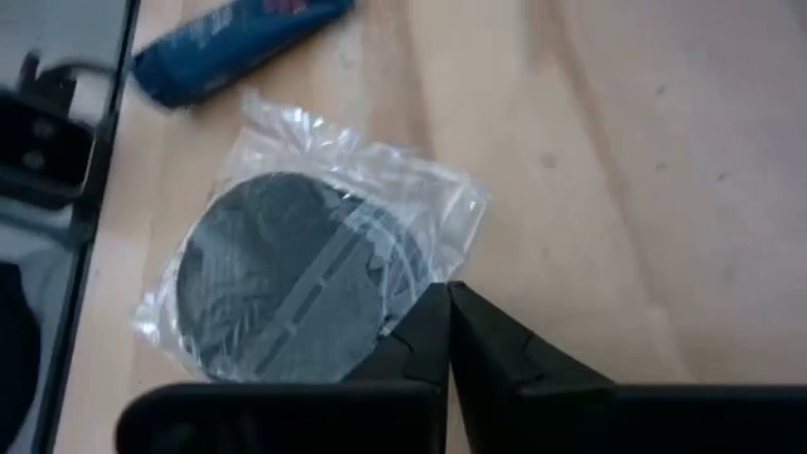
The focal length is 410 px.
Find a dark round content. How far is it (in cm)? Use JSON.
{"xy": [304, 276], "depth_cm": 12.8}
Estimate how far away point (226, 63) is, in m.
0.173
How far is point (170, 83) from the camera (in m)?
0.172
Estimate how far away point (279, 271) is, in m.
0.132
